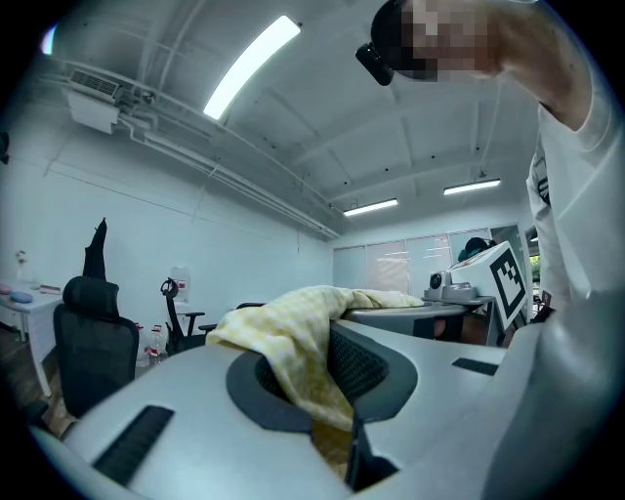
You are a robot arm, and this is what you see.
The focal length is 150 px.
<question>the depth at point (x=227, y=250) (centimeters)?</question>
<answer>about 226.9 centimeters</answer>
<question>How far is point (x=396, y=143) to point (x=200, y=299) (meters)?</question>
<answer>about 4.250 meters</answer>
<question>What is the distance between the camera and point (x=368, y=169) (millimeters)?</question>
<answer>about 2959 millimeters</answer>
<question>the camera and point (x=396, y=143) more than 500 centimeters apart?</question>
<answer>nope</answer>
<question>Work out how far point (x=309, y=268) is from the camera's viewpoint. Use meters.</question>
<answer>about 3.956 meters</answer>
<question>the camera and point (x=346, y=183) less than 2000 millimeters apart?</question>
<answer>nope</answer>
